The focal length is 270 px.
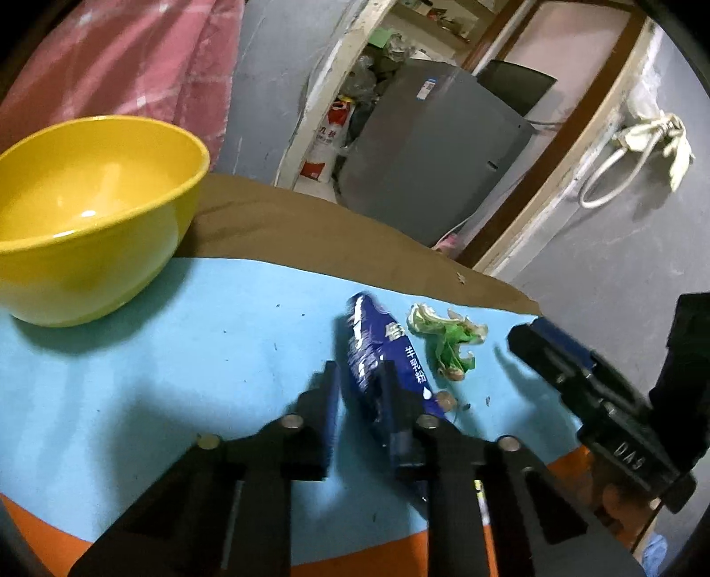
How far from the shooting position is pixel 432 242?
47.90 inches

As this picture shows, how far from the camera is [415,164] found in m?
0.920

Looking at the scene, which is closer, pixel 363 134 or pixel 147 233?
pixel 147 233

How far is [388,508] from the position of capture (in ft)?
0.312

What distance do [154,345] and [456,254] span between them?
105.4 cm

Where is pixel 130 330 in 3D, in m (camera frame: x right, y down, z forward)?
(-0.102, 0.014, 0.090)

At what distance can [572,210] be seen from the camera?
652 millimetres

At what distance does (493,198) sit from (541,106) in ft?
1.644

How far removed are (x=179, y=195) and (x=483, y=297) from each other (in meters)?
0.239

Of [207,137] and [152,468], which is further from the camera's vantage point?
[207,137]

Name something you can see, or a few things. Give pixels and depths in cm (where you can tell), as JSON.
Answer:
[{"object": "blue packet", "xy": [381, 346], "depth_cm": 12.9}, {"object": "yellow bowl", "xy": [88, 213]}, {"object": "counter", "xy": [178, 355], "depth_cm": 9.8}]

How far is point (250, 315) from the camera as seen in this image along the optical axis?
0.127 m

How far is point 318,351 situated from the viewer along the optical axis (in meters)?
0.134

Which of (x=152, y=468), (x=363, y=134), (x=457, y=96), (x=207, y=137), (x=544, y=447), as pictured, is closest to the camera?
(x=152, y=468)

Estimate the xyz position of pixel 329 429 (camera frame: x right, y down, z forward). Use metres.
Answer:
(-0.009, 0.042, 0.080)

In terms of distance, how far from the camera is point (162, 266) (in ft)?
0.317

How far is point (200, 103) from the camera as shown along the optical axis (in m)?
0.270

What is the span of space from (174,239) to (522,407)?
25.2 centimetres
